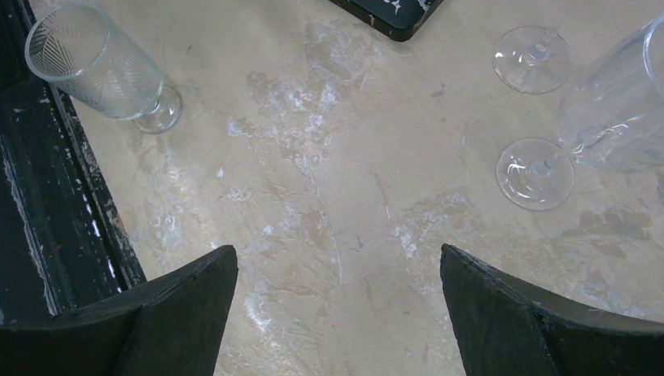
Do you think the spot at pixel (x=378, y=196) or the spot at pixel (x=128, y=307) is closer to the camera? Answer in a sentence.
Looking at the spot at pixel (x=378, y=196) and the spot at pixel (x=128, y=307), what sits nearer the lens is the spot at pixel (x=128, y=307).
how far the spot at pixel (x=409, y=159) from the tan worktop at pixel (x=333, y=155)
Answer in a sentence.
The real-world distance between the spot at pixel (x=409, y=159) and the tan worktop at pixel (x=333, y=155) is approximately 7.3cm.
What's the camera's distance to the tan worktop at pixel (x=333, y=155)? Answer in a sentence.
In this image, the depth of the tan worktop at pixel (x=333, y=155) is roughly 34.3cm.
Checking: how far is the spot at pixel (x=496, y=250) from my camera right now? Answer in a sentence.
The z-distance from the camera to the spot at pixel (x=496, y=250) is 30.3cm.
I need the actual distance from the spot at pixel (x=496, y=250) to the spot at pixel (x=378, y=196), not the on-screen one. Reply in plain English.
Straight-line distance, the spot at pixel (x=496, y=250) to the spot at pixel (x=378, y=196): 11.4cm.
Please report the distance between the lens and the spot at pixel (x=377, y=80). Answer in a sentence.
The z-distance from the camera to the spot at pixel (x=377, y=80) is 35.6cm.
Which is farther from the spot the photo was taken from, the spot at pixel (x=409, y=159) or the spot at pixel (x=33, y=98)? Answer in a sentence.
Out of the spot at pixel (x=409, y=159) and the spot at pixel (x=33, y=98), the one further from the camera is the spot at pixel (x=33, y=98).
